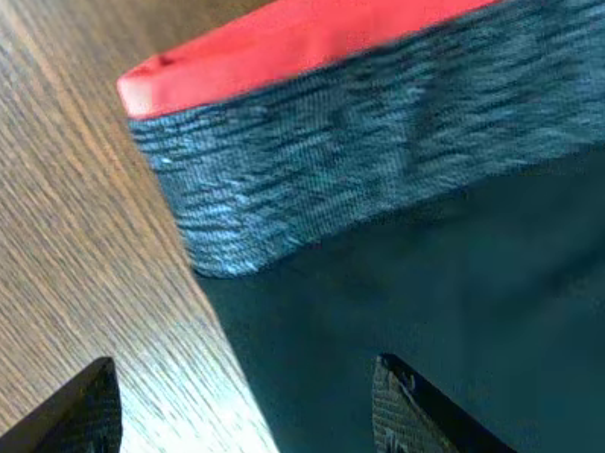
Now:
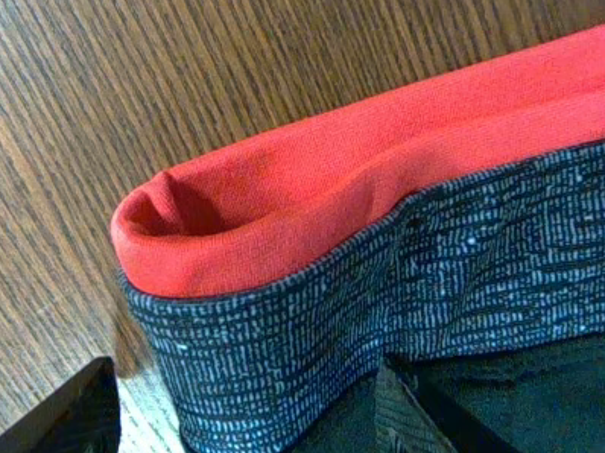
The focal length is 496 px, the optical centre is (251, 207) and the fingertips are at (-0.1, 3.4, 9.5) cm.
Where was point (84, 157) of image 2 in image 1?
[94, 58]
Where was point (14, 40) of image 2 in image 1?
out of view
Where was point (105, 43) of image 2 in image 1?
out of view
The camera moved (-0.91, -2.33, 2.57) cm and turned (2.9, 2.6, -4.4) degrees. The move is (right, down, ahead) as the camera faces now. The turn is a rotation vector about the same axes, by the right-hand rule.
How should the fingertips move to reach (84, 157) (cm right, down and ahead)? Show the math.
In image 1: (94, 58)
Lens distortion: small
Without the rotation = (94, 58) rotated by (-2.9, -2.6, 4.4) degrees = (82, 71)
Shift in y = 71 − 157 = -86 px
Pixels from centre = 71 − 207 = -136 px
Depth = (focal length × move down − pixels from centre × move ahead) ÷ shift = (496 × (-2.33) − (-136) × 2.57) ÷ (-86) = (-1155.68 − (-349.52)) ÷ (-86) = -806.16 ÷ (-86) = 9.4 cm
Right of the camera = (x − centre x) × depth ÷ focal length = (84 − 251) × 9.4 ÷ 496 = -3.2 cm
Down from the camera = (y − centre y) × depth ÷ focal length = (157 − 207) × 9.4 ÷ 496 = -0.9 cm
Offset = (right, down, depth) − fingertips = (-3.2, -0.9, 9.4) − (-0.1, 3.4, 9.5) = (-3.1, -4.3, -0.1) cm
Between the fingers? no
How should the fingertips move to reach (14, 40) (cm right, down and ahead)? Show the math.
In image 1: out of view, so can't triangulate
Depth by eye ≈ 8.7 cm
Right of the camera = (x − centre x) × depth ÷ focal length = (14 − 251) × 8.7 ÷ 496 = -4.2 cm
Down from the camera = (y − centre y) × depth ÷ focal length = (40 − 207) × 8.7 ÷ 496 = -2.9 cm
Offset = (right, down, depth) − fingertips = (-4.2, -2.9, 8.7) − (-0.1, 3.4, 9.5) = (-4.1, -6.3, -0.8) cm
Between the fingers? no
